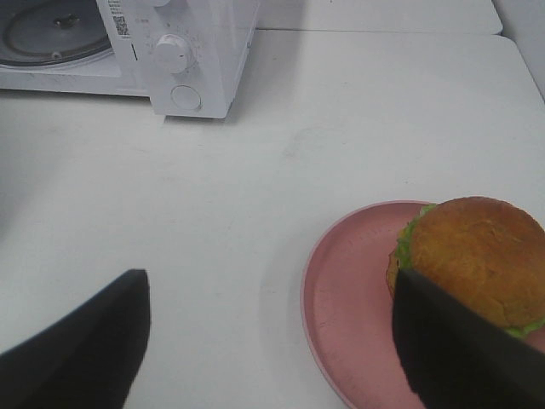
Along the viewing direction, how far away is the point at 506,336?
8.3 centimeters
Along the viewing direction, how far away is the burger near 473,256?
28.8 centimeters
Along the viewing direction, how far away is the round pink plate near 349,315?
36.8 centimeters
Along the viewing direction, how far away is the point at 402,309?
11.3 centimeters
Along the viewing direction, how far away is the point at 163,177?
48.8 centimeters
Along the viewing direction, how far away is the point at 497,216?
29.6 centimeters
